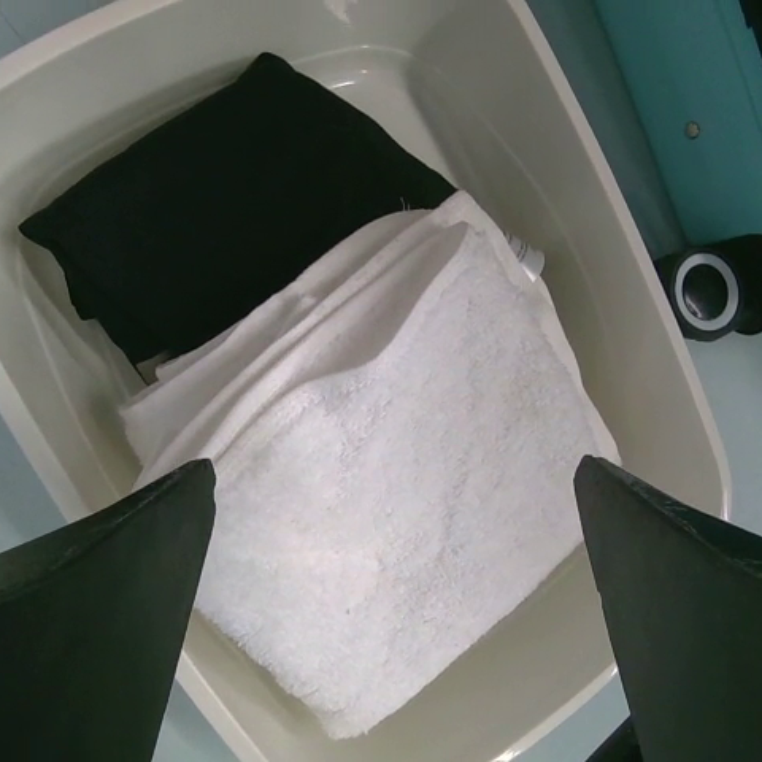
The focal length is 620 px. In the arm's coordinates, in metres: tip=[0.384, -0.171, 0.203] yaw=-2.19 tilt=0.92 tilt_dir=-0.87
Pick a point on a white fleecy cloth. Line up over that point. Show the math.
White fleecy cloth: at (396, 421)
Going straight down, the gripper lands at: (323, 432)
Offset right in the image ≈ 0.032 m
Offset up in the image ≈ 0.003 m
Image right, in the arm's axes = (cos(yaw), sin(yaw)) = (cos(-2.19), sin(-2.19)) = (-0.580, -0.814)
Image up, in the arm's axes = (-sin(yaw), cos(yaw)) = (0.814, -0.580)
Move = offset right × image right + offset up × image up = 0.032 × (-0.580, -0.814) + 0.003 × (0.814, -0.580) = (-0.016, -0.028) m
Target = tip + move = (0.384, -0.171) + (-0.016, -0.028) = (0.368, -0.199) m
Length of the move = √((-0.016)² + (-0.028)²) = 0.032 m
Lined up before the move (within 0.02 m)? 0.032 ≥ 0.02, so no
